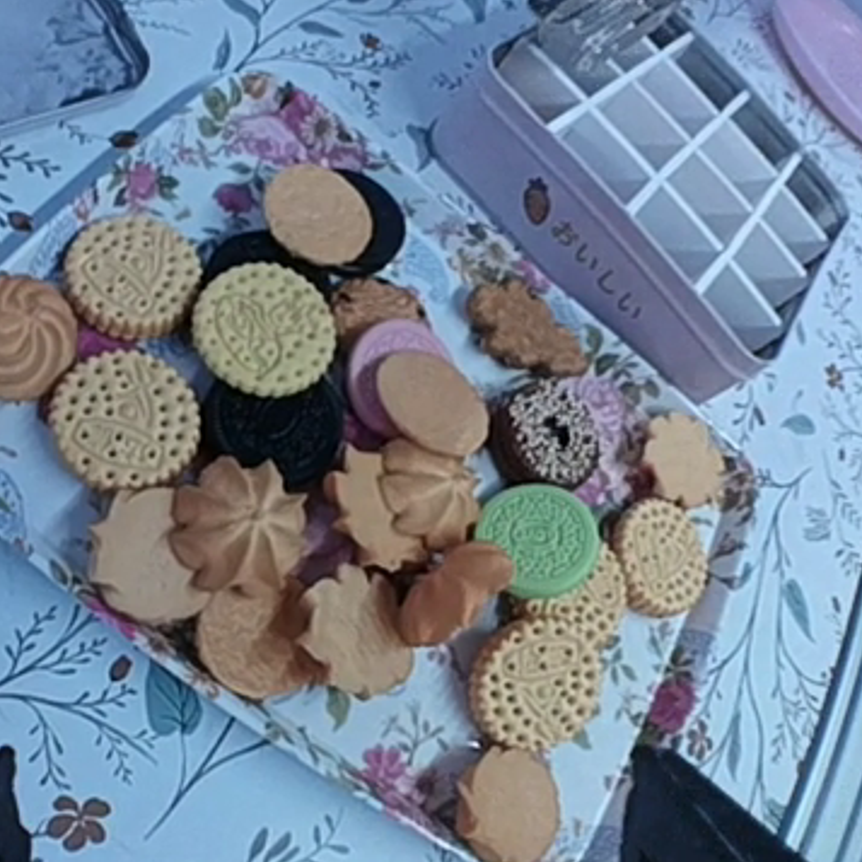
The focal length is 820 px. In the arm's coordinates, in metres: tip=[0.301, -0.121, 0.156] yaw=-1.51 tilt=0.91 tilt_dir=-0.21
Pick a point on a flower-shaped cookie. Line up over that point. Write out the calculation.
Flower-shaped cookie: pixel (240, 522)
Where the gripper would land: (155, 756)
Error right in the image ≈ 0.018 m
Error up in the image ≈ 0.069 m
Image right, in the arm's axes = (cos(yaw), sin(yaw)) = (cos(-1.51), sin(-1.51)) = (0.061, -0.998)
Image up, in the arm's axes = (-sin(yaw), cos(yaw)) = (0.998, 0.061)
Move = error right * image right + error up * image up = 0.018 * (0.061, -0.998) + 0.069 * (0.998, 0.061) = (0.070, -0.014) m
Target = tip + move = (0.301, -0.121) + (0.070, -0.014) = (0.371, -0.135) m
Length of the move = sqrt(0.070^2 + (-0.014)^2) = 0.071 m
Lined up before the move (within 0.02 m)? 0.071 >= 0.02, so no
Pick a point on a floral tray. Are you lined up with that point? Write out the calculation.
Floral tray: pixel (402, 747)
Where the gripper would land: (155, 756)
Error right in the image ≈ 0.079 m
Error up in the image ≈ 0.003 m
Image right, in the arm's axes = (cos(yaw), sin(yaw)) = (cos(-1.51), sin(-1.51)) = (0.061, -0.998)
Image up, in the arm's axes = (-sin(yaw), cos(yaw)) = (0.998, 0.061)
Move = error right * image right + error up * image up = 0.079 * (0.061, -0.998) + 0.003 * (0.998, 0.061) = (0.008, -0.079) m
Target = tip + move = (0.301, -0.121) + (0.008, -0.079) = (0.309, -0.200) m
Length of the move = sqrt(0.008^2 + (-0.079)^2) = 0.079 m
Lined up (within 0.02 m)? 0.079 >= 0.02, so no
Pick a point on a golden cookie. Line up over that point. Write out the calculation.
Golden cookie: pixel (261, 322)
Where the gripper would land: (155, 756)
Error right in the image ≈ 0.023 m
Error up in the image ≈ 0.137 m
Image right, in the arm's axes = (cos(yaw), sin(yaw)) = (cos(-1.51), sin(-1.51)) = (0.061, -0.998)
Image up, in the arm's axes = (-sin(yaw), cos(yaw)) = (0.998, 0.061)
Move = error right * image right + error up * image up = 0.023 * (0.061, -0.998) + 0.137 * (0.998, 0.061) = (0.138, -0.015) m
Target = tip + move = (0.301, -0.121) + (0.138, -0.015) = (0.439, -0.136) m
Length of the move = sqrt(0.138^2 + (-0.015)^2) = 0.139 m
Lined up before the move (within 0.02 m)? 0.139 >= 0.02, so no
